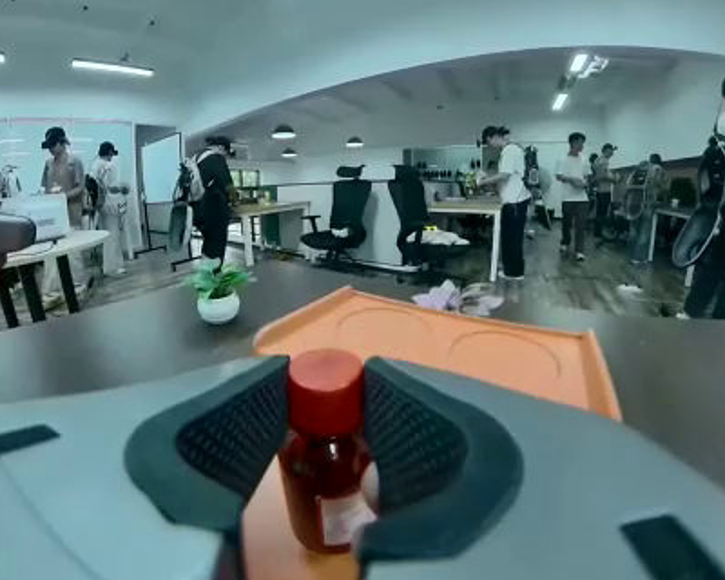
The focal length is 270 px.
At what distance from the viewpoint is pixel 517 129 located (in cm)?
435.0

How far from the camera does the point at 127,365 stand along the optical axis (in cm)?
29.9

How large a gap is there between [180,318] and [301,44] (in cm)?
366.9

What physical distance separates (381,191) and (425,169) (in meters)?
3.197

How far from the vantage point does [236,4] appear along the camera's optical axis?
208.0cm

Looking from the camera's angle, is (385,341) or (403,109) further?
(403,109)

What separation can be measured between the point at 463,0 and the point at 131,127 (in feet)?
18.059

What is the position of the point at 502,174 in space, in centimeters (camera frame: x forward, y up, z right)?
(233.6, 103.4, 137.1)

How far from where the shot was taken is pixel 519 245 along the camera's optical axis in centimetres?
258.9

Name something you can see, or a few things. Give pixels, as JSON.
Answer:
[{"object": "small bottle", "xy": [325, 483]}]

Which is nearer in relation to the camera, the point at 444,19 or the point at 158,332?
the point at 158,332

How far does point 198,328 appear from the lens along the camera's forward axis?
15.64 inches

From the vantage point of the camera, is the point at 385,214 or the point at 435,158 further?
the point at 435,158

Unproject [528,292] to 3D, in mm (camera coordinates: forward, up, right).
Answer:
(2382, -75, 1511)

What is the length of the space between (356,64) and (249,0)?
184.5 centimetres

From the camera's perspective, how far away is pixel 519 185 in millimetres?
2317

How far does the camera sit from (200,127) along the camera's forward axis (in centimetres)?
389.1

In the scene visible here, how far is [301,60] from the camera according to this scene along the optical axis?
8.339 feet
